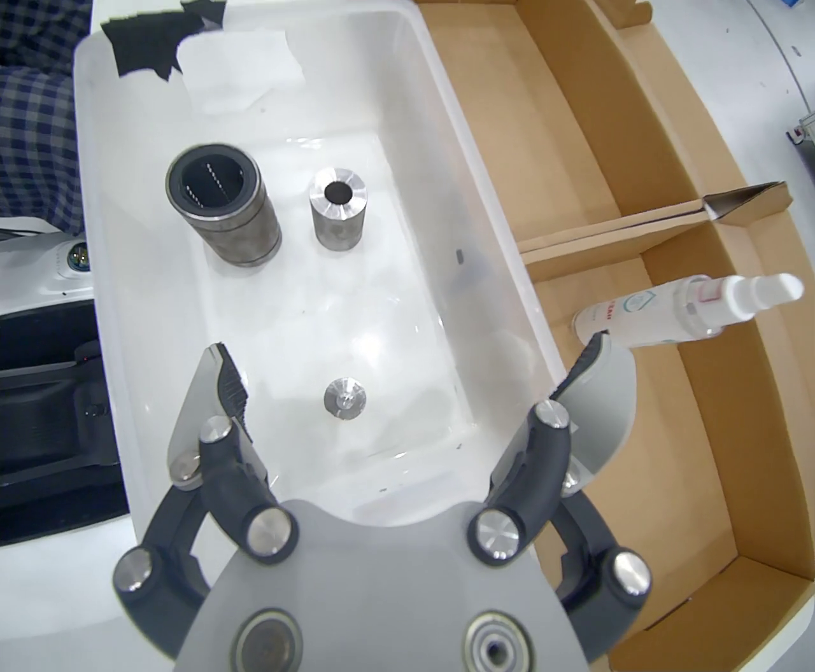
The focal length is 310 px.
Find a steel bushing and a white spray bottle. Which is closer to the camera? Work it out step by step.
Steel bushing: pixel (338, 216), depth ≈ 19.4 cm
White spray bottle: pixel (688, 307), depth ≈ 16.7 cm
Depths: 16.7 < 19.4
Closer to the camera: white spray bottle
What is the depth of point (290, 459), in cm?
20.9
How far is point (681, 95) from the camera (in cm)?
36.1
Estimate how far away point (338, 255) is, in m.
0.242
